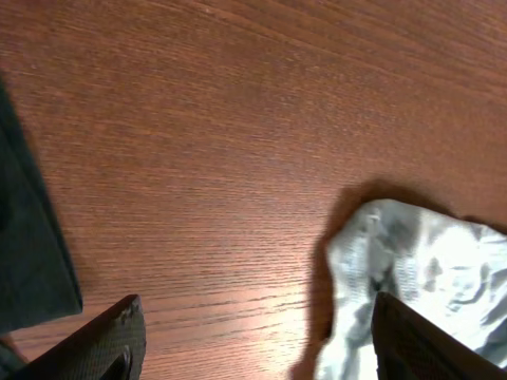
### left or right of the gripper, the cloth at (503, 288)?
right

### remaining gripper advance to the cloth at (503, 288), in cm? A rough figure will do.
16 centimeters

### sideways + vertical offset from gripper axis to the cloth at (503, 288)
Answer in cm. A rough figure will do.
right: 21 centimeters, down: 13 centimeters

